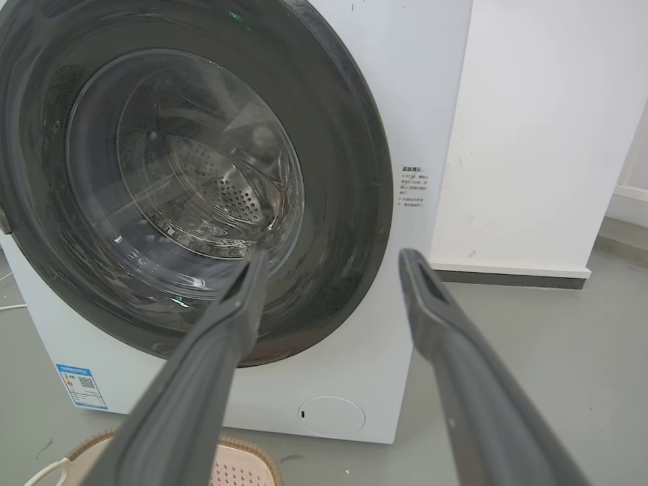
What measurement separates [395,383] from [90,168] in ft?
1.75

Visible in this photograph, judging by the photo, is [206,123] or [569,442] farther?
[569,442]

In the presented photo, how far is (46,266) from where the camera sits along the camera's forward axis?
0.45m

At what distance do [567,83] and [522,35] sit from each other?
6.67 inches

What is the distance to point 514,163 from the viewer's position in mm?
913

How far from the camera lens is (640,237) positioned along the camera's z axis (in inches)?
49.98

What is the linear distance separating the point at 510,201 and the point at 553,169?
137 mm

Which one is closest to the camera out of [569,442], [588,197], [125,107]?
[125,107]

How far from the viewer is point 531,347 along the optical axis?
81.6cm

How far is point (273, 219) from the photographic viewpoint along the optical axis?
458 millimetres

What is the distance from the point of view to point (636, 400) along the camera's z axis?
0.66m

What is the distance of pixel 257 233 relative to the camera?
0.47 m

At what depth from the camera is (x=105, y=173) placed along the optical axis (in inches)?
17.51

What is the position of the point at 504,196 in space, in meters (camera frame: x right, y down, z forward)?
(0.524, -0.137, 0.958)

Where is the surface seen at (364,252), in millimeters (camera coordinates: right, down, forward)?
(44, 11, 373)

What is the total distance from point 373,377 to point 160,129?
46.9cm

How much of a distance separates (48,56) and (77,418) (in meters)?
0.67

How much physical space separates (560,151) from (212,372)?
1081 mm

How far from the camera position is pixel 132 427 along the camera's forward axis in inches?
2.51

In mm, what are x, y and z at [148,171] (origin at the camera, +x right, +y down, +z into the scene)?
(-246, -100, 464)

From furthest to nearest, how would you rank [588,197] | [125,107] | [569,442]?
[588,197]
[569,442]
[125,107]

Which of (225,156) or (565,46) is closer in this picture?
(225,156)

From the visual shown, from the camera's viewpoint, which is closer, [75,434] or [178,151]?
[178,151]
